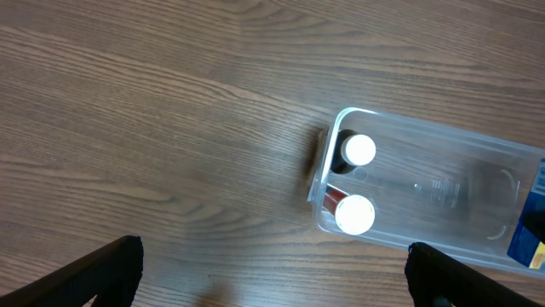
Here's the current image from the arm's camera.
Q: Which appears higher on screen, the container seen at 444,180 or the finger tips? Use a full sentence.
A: In the image, the container seen at 444,180 appears higher than the finger tips.
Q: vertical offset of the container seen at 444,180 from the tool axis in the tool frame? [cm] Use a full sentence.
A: The up/down offset of the container seen at 444,180 from the tool axis, in the end effector's frame, is 13.1 centimeters down.
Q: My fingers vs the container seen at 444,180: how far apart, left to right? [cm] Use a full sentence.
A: Taken left-right from the claw, the container seen at 444,180 is located 24.0 centimeters to the right.
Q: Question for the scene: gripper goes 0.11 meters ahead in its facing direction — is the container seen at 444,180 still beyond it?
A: yes
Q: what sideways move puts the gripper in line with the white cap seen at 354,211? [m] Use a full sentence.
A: To line the gripper up with the white cap seen at 354,211, it needs to move 0.070 meters to the right.
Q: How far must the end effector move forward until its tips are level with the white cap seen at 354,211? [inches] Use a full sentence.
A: Along the gripper's pointing direction, the white cap seen at 354,211 lies ahead of the fingertips by 4.7 inches.
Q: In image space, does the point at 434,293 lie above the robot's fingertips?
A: No.
